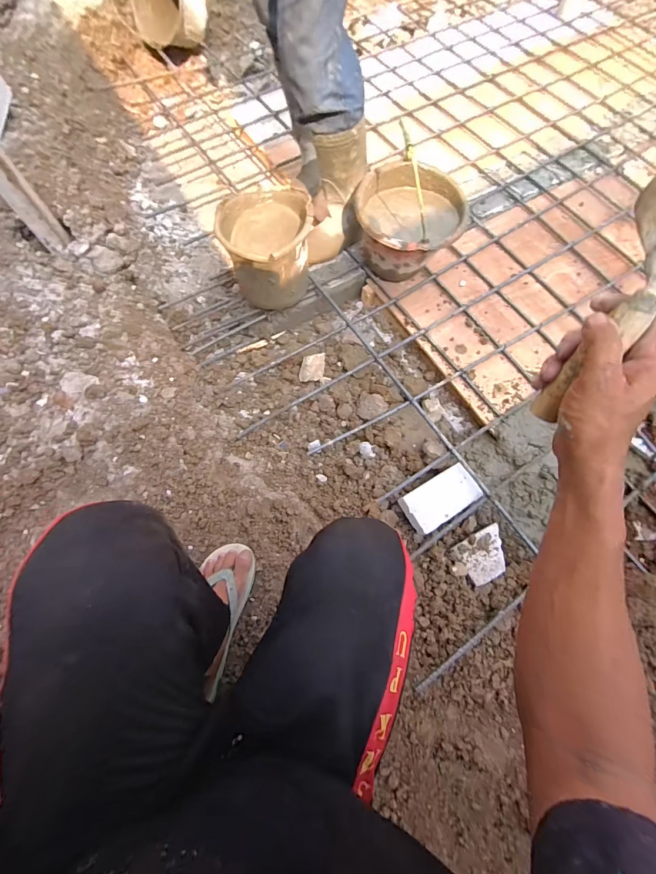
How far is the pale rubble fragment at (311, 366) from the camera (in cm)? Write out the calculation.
Edges: (312, 354), (312, 382)
Actual size ≈ 7.9 cm
Size in pixels = 382 - 354 = 28 px
Focal length ≈ 360 px
Depth = focal length × actual size / size in pixels = 360 × 7.9 / 28 = 101.6 cm
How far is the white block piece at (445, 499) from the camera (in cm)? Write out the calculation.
Edges: (408, 520), (472, 477)
Actual size ≈ 18.7 cm
Size in pixels = √((472 - 408)² + (520 - 477)²) = 77 px
Depth = focal length × actual size / size in pixels = 360 × 18.7 / 77 = 87.4 cm
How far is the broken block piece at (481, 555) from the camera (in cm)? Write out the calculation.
Edges: (451, 569), (501, 541)
Actual size ≈ 13.3 cm
Size in pixels = √((501 - 451)² + (569 - 541)²) = 57 px
Depth = focal length × actual size / size in pixels = 360 × 13.3 / 57 = 84.0 cm
